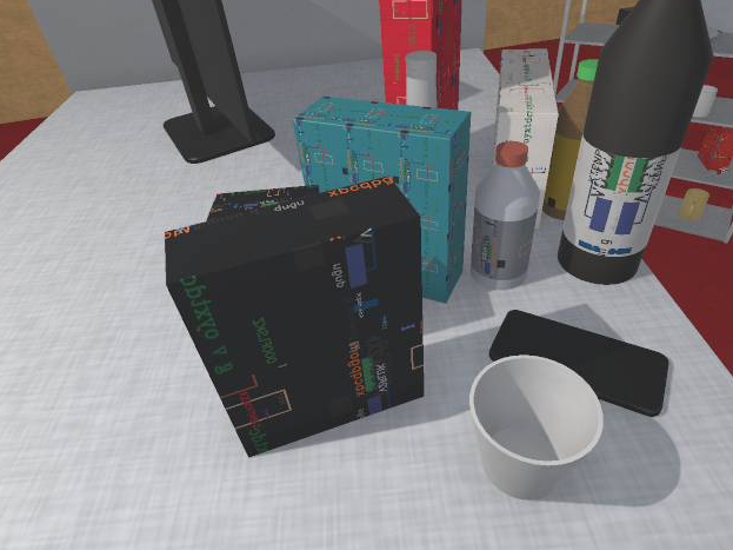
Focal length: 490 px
The monitor at pixel 206,77 appears at a camera distance of 82.3cm.
The surface at 505,237 lies at roughly 50.3cm from the camera.
As for the cup at pixel 533,423 and the surface at 465,106, the farther away is the surface at 465,106.
The image puts the surface at 465,121 at a depth of 44.3cm.
